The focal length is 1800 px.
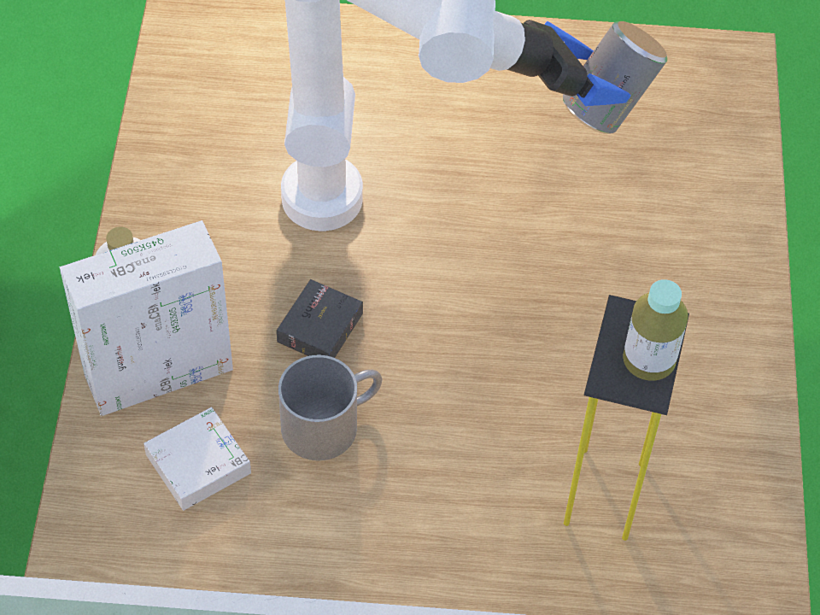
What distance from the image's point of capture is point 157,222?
7.291 feet

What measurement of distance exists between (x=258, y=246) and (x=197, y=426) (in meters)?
0.28

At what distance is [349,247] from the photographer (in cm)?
220.8

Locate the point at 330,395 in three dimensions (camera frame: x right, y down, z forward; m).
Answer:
(-0.091, 0.101, 2.076)

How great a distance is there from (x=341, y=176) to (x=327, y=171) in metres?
0.03

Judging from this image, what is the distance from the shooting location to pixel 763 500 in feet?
6.63

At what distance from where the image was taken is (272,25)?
2.42 m

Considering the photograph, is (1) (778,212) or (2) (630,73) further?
(1) (778,212)

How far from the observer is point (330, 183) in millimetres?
2177

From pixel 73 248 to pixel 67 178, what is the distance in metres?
0.15

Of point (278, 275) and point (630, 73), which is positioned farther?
point (278, 275)

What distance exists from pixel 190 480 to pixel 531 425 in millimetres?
396

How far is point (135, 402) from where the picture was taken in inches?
81.47

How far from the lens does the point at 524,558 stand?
1.97m

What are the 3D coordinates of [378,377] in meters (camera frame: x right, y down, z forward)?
(-0.035, 0.080, 2.031)

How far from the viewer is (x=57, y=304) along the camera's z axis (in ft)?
9.58

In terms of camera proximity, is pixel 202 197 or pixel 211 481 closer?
pixel 211 481
